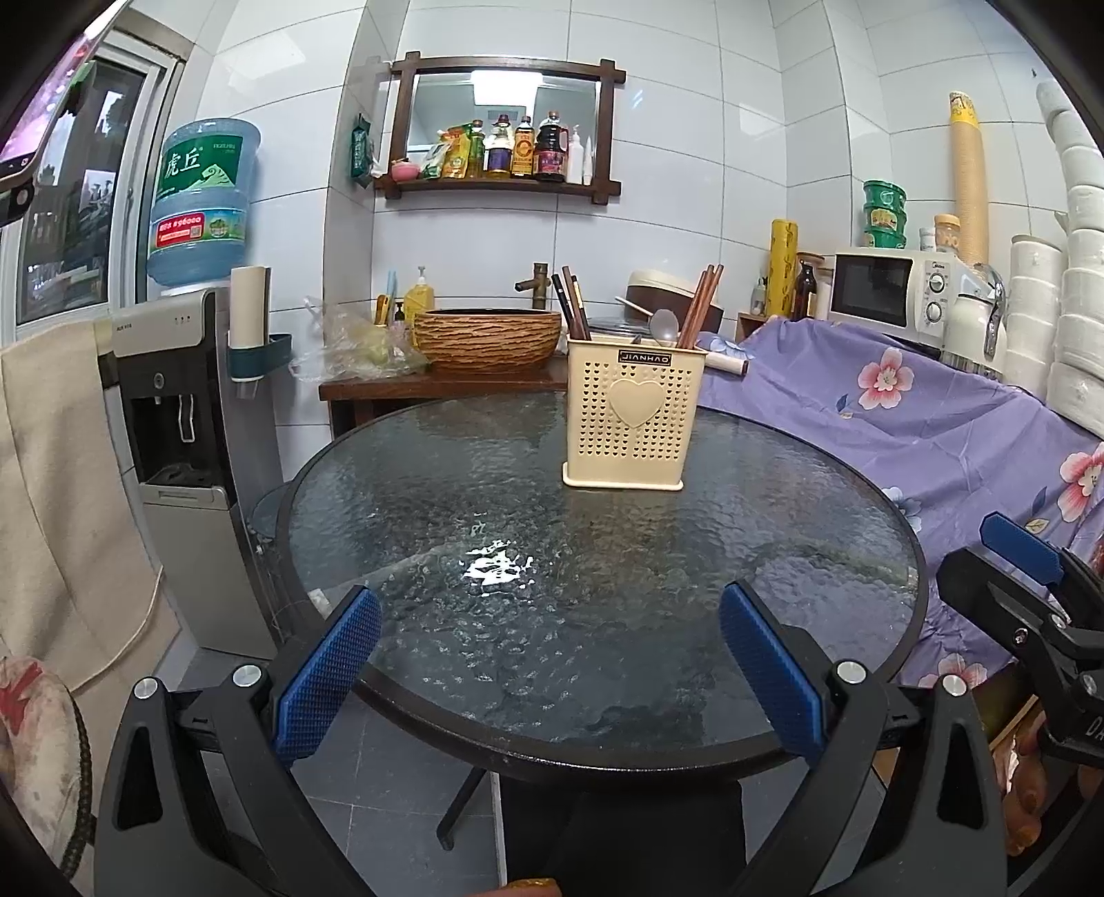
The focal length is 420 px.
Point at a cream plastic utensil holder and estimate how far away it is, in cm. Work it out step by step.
Pixel: (630, 397)
Opposite edges: (568, 410), (694, 416)
Size in pixels = √((694 - 568)² + (416 - 410)²) = 126 px
Actual size ≈ 13.2 cm
Depth = focal length · actual size / size in pixels = 420 · 13.2 / 126 = 44.0 cm
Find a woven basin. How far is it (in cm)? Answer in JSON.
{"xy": [457, 337], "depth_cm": 91.6}
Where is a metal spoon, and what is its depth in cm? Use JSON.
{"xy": [664, 325], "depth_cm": 44.6}
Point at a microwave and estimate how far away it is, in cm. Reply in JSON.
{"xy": [880, 291], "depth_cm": 81.0}
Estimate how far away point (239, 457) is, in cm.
75.2
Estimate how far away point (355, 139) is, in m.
0.774
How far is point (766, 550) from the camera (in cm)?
35.1
